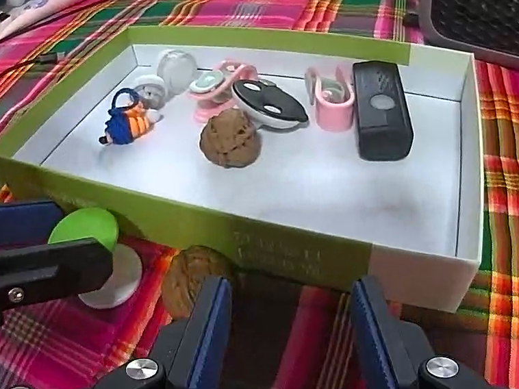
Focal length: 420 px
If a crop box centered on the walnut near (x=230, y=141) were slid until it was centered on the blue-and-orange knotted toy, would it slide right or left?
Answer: left
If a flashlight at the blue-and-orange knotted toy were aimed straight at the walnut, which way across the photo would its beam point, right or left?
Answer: right
